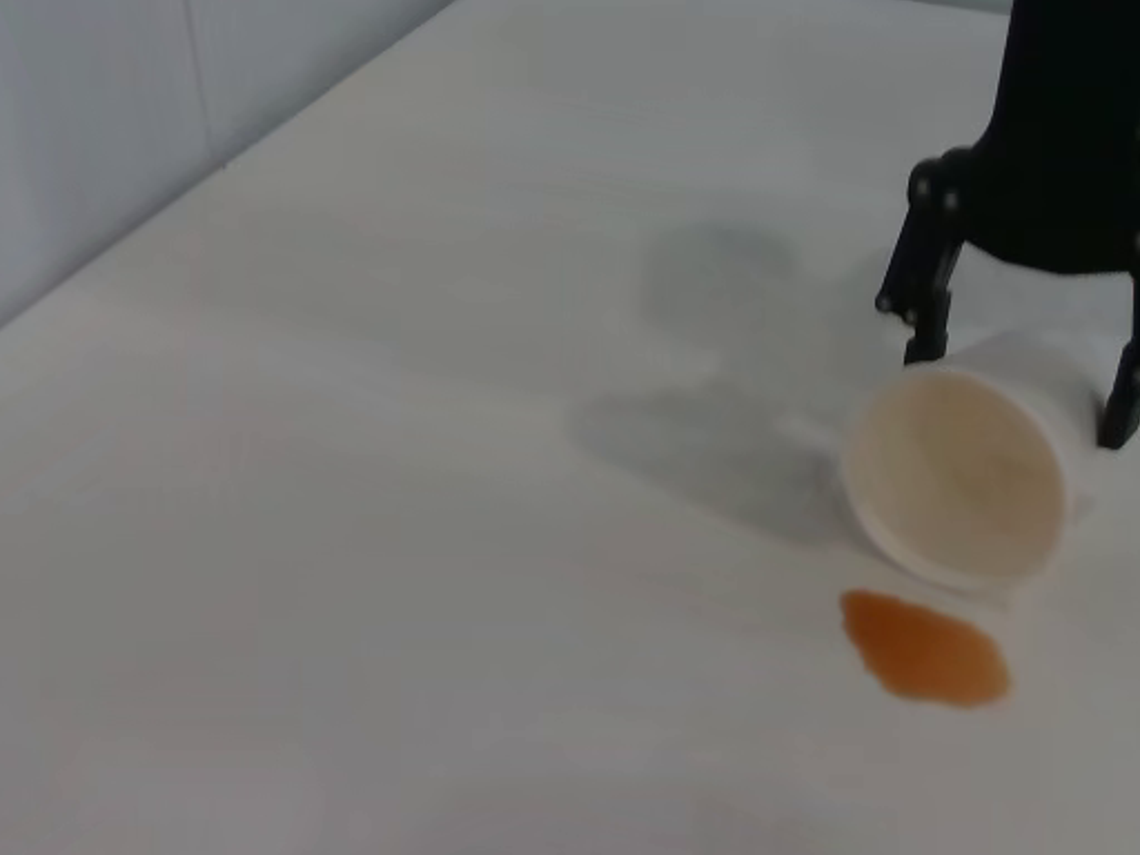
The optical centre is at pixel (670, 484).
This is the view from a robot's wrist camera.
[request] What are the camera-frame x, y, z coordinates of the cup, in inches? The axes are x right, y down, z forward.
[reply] (3.5, -0.3, 16.1)
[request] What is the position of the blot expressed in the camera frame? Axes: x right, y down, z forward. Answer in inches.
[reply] (2.9, 2.0, 15.7)
